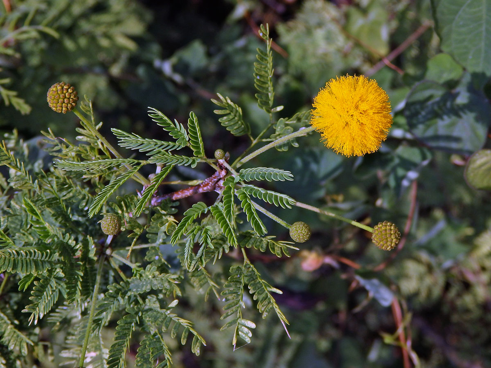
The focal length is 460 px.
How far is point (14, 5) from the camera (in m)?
0.108
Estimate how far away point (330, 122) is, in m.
0.066
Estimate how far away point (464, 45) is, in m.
0.088
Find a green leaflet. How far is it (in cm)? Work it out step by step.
Position in the image: (264, 73)
Edges: (262, 24), (267, 113)
Size in pixels = √((267 - 262)² + (113 - 24)²) = 89 px
Real size ≈ 1.4 cm
Distance from the camera = focal length × real size / size in pixels = 460 × 1.4 / 89 = 7.2 cm
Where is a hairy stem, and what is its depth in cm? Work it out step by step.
Position in the image: (275, 144)
Edges: (235, 165), (312, 126)
Size in pixels = √((312 - 235)² + (165 - 126)²) = 86 px
Real size ≈ 1.3 cm
Distance from the camera = focal length × real size / size in pixels = 460 × 1.3 / 86 = 7.0 cm
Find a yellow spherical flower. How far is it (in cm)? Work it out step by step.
Position in the image: (352, 115)
Edges: (329, 80), (375, 150)
Size in pixels = √((375 - 329)² + (150 - 80)²) = 84 px
Real size ≈ 1.2 cm
Distance from the camera = focal length × real size / size in pixels = 460 × 1.2 / 84 = 6.6 cm
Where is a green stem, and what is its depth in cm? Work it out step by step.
Position in the image: (108, 144)
Edges: (73, 109), (147, 185)
Size in pixels = √((147 - 73)² + (185 - 109)²) = 106 px
Real size ≈ 1.5 cm
Distance from the camera = focal length × real size / size in pixels = 460 × 1.5 / 106 = 6.5 cm
